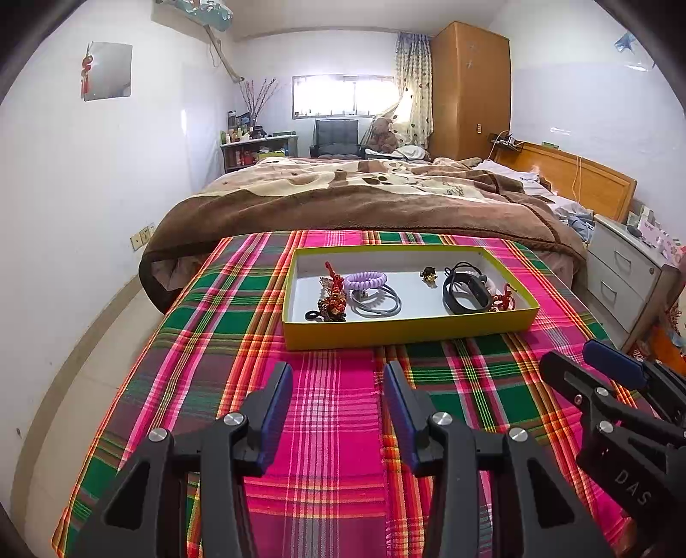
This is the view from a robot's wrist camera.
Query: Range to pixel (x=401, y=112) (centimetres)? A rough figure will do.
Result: 227 centimetres
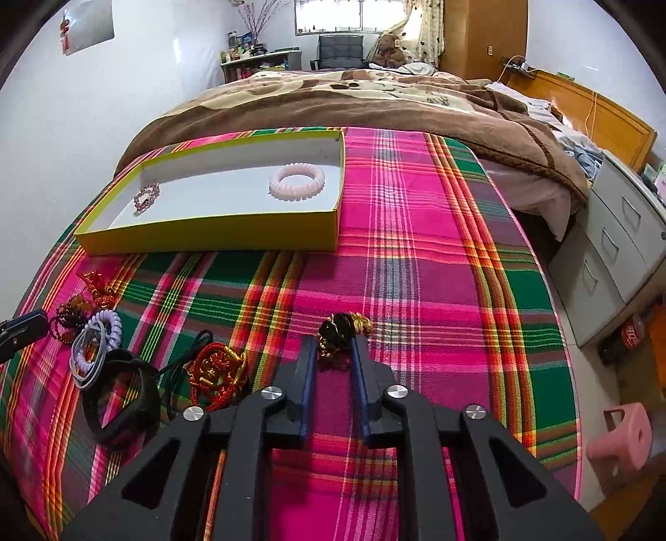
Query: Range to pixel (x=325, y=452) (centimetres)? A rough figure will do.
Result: 10 centimetres
